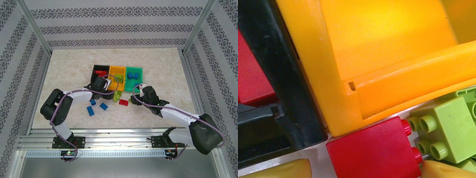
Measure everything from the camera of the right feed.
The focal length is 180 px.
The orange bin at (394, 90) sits 1.8 inches from the gripper's fingertips.
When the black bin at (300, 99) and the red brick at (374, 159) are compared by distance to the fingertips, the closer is the red brick.
